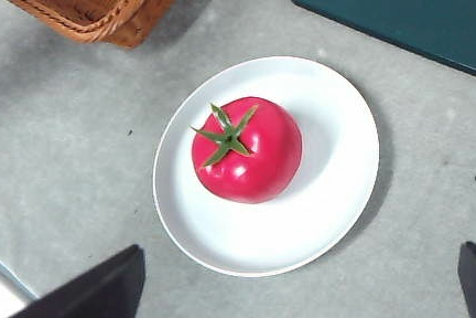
Input: How far away along the pointing direction is the plate at (333,192) from the gripper fingertips?
Output: Close to 0.235 meters.
Input: For alignment with the tomato at (250,149), would you move the gripper left or right?
Output: I'd say left.
Input: How far ahead of your fingertips is the tomato at (250,149), counting only the way the gripper faces?
Output: That'd be 0.216 meters.
Input: Which way is the plate at (333,192) from the gripper, left or right?
Output: I'd say right.
